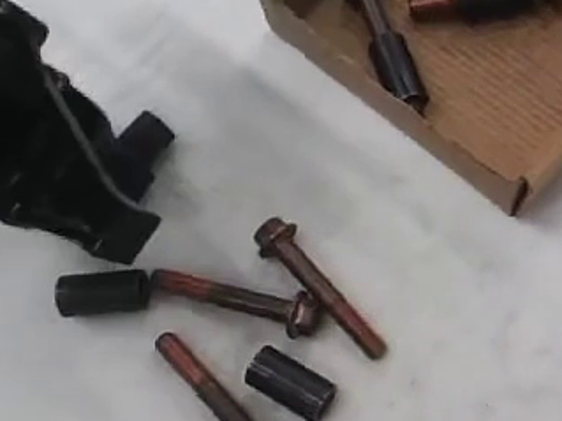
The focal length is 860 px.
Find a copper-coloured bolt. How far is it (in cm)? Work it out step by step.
Location: (302, 314)
Opposite edges: (175, 295), (321, 319)
Span in the image = √((321 − 175)² + (319 − 295)²) = 148 px
Actual span ≈ 6.5 cm
Depth = focal length × actual span / span in the image = 860 × 6.5 / 148 = 37.8 cm
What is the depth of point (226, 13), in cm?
41.2
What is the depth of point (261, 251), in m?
0.37
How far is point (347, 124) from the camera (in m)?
0.39
